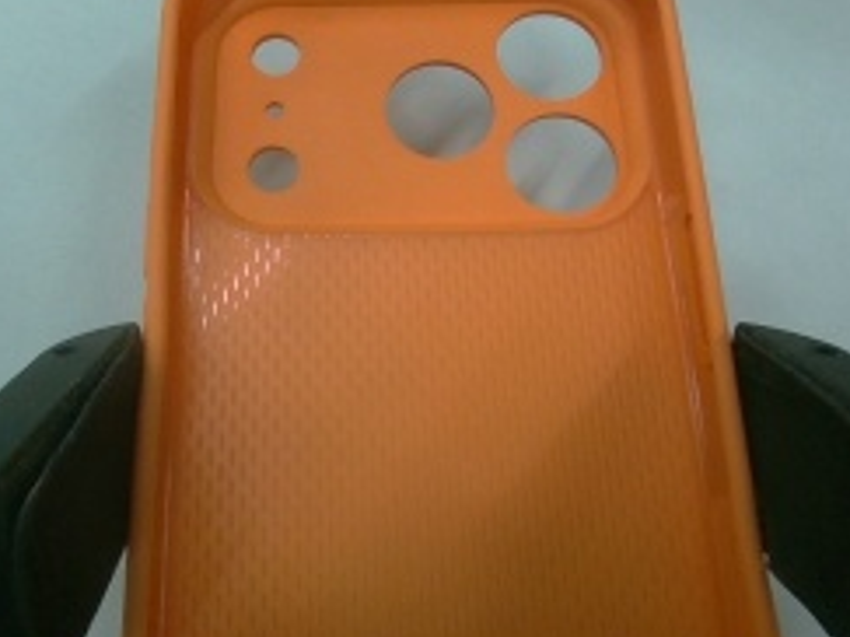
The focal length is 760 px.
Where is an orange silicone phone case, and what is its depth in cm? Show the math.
Position in the image: (445, 554)
Edge pixels: (148, 330), (725, 330)
Apparent size = 725 - 148 = 577 px
Actual size ~ 6.7 cm
Depth = focal length * actual size / apparent size = 760 * 6.7 / 577 = 8.8 cm
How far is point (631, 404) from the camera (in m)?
0.090
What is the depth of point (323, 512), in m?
0.087
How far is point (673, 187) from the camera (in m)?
0.095
